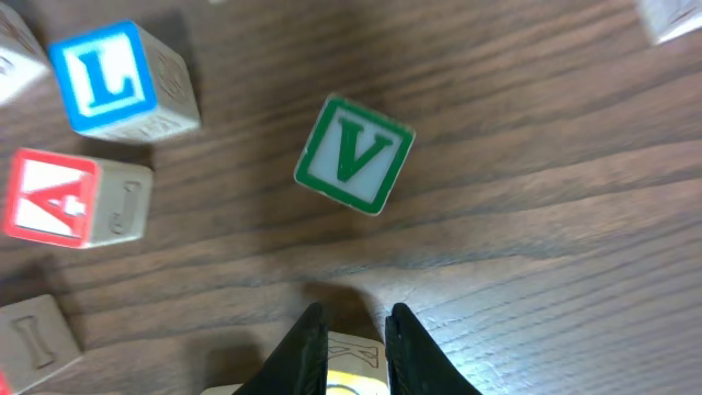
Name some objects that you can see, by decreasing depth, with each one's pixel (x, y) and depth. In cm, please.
white wooden block: [36, 342]; 13.2 cm
white wooden block: [358, 365]; 12.5 cm
white wooden block: [54, 199]; 11.5 cm
white wooden block: [117, 81]; 11.4 cm
green letter block: [353, 155]; 11.1 cm

